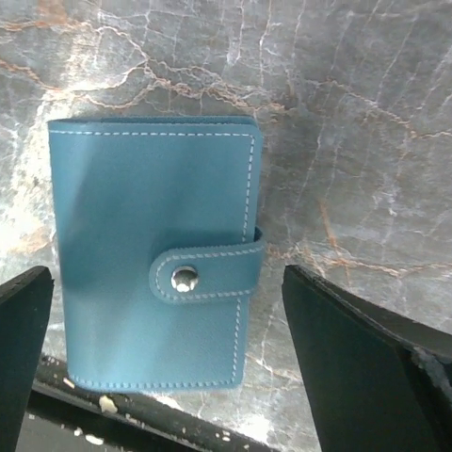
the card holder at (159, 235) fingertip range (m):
0.017
